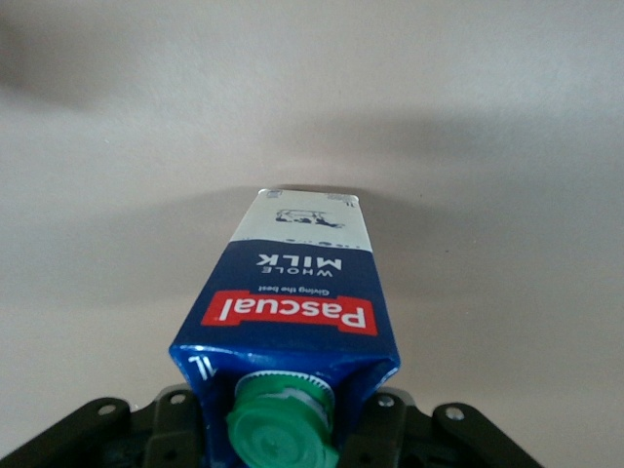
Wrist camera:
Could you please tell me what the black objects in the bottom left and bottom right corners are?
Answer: They are the fingers of the gripper that the camera is mounted on.
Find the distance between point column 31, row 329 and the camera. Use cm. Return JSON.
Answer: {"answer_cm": 35.8}
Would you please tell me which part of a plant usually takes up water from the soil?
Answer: The roots usually take up water from the soil.
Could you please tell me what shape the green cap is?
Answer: Round, like a short cylinder.
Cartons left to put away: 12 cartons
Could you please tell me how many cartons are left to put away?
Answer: There are 12 cartons left to put away.
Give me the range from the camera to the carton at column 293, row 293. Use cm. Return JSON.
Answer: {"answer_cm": 13.4}
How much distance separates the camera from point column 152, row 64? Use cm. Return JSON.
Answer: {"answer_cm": 29.1}
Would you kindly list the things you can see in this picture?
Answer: There is a blue and white milk carton with a green cap, held by black gripper fingers in front of a plain pale surface.
